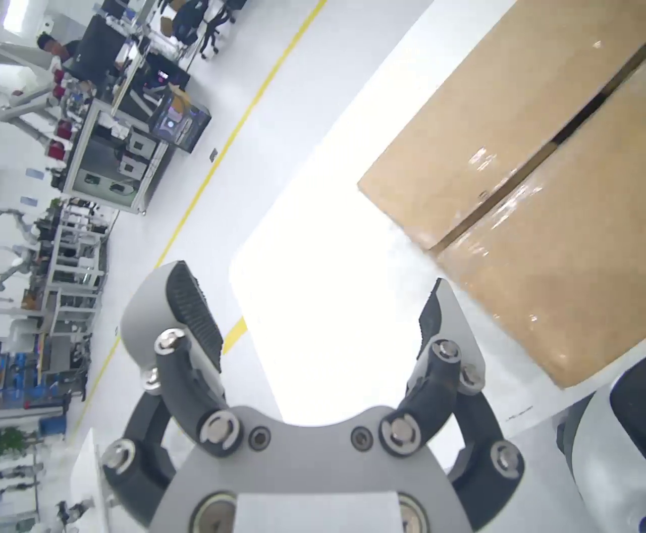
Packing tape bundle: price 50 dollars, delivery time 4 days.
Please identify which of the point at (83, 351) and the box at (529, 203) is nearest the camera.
The box at (529, 203)
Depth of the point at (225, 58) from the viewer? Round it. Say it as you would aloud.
Two hundred forty-eight centimetres
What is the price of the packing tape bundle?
50 dollars
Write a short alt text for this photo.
A wrist-camera view of a two-fingered robot gripper above a white table, with a busy workspace in the background.
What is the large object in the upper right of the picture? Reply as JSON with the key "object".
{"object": "cardboard box"}
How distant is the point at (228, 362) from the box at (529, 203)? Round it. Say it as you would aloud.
One hundred sixty-nine centimetres
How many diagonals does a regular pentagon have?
Five diagonals
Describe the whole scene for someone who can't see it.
A robot gripper with two fingers reaches over a bright white tabletop that holds a brown cardboard box. Behind it is a pale floor with yellow lines on it. Along the left side, the view is tilted and shows workbenches, equipment and an office chair.
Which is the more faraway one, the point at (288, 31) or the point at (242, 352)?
The point at (288, 31)
